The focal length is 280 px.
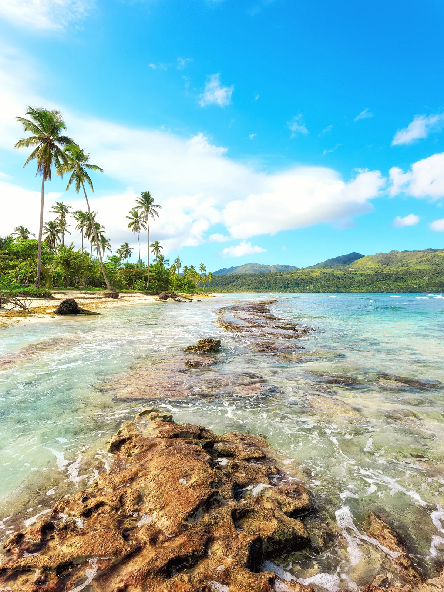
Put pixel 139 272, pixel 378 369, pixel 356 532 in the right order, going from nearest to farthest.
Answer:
pixel 356 532, pixel 378 369, pixel 139 272

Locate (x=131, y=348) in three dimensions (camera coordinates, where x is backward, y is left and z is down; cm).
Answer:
(-1012, 332, 193)

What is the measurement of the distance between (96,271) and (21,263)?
44.8 meters

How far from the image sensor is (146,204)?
6091 cm

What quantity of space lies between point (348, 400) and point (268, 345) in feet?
17.0

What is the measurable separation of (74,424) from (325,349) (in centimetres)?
901

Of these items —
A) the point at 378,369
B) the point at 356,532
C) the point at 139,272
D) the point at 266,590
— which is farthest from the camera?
the point at 139,272

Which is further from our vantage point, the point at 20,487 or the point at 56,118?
the point at 56,118

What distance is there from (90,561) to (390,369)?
8.54 meters

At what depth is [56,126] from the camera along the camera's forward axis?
3012 centimetres

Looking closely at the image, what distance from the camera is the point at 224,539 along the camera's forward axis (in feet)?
7.18

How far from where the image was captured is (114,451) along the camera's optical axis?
3656 millimetres

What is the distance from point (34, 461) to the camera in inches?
140

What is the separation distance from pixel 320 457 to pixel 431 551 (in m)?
1.46

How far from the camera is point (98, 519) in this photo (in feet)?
7.89

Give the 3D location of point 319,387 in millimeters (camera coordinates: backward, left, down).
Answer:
(-6527, -2297, 2166)

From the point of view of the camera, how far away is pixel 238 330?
14.8 metres

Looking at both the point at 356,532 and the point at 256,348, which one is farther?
the point at 256,348

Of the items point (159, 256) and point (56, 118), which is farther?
point (159, 256)

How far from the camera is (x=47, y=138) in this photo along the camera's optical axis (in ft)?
98.7

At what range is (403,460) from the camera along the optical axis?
3.77m

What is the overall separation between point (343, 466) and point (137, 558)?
2.76 meters

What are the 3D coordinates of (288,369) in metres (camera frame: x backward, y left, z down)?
(-7.98, -1.92, 2.12)
